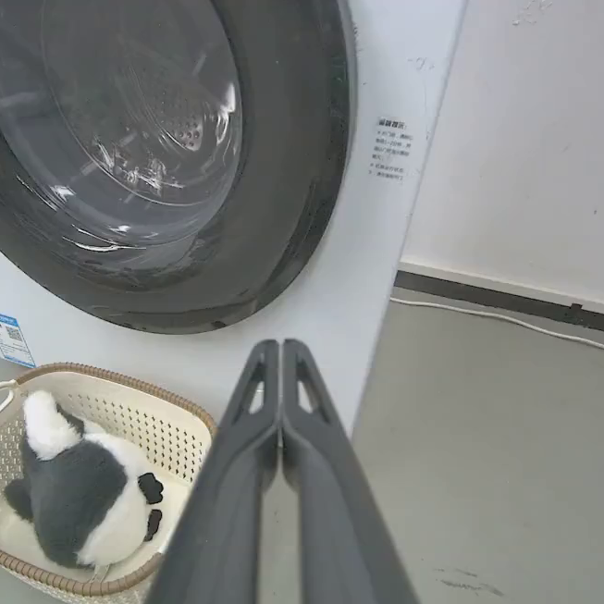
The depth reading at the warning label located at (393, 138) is 366 millimeters.
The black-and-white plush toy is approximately 191 millimeters in width.
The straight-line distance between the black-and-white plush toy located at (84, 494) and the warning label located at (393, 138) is 475 millimeters.
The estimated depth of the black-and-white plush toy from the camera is 501 millimeters.
